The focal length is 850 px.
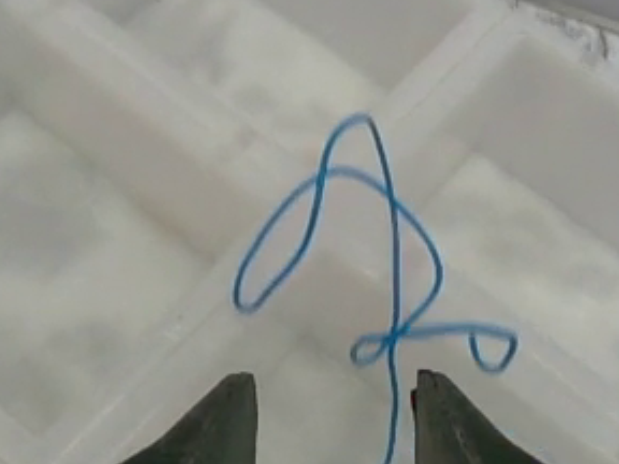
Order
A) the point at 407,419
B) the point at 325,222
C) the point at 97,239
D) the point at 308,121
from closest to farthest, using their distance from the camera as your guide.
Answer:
the point at 325,222
the point at 407,419
the point at 97,239
the point at 308,121

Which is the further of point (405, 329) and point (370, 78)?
point (370, 78)

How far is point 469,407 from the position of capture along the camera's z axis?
0.123 meters

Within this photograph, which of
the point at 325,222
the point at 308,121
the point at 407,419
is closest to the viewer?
the point at 325,222

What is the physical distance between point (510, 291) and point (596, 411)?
0.107 meters

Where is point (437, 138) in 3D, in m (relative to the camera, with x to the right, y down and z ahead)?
(0.047, -0.034, 0.309)

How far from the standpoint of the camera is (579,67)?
31.5 centimetres

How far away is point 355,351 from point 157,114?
0.108m

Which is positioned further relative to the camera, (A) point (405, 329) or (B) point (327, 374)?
(B) point (327, 374)

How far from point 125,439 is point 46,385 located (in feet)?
0.312

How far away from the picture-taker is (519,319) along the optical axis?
26.3 centimetres

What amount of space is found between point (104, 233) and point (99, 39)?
0.275 feet

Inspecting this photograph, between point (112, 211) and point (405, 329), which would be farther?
point (112, 211)

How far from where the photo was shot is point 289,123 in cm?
38.6

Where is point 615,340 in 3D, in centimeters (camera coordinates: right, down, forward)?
(12.8, 4.5, 34.6)

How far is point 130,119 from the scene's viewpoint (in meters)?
0.301

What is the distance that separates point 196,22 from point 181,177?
0.133 meters

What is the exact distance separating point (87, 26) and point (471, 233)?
176 mm

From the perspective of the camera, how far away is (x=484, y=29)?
0.321 m

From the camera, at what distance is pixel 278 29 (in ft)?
1.349

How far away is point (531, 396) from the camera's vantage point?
0.251 meters

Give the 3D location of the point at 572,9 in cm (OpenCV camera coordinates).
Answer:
(14.0, -11.8, 45.1)

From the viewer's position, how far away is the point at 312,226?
0.271 metres
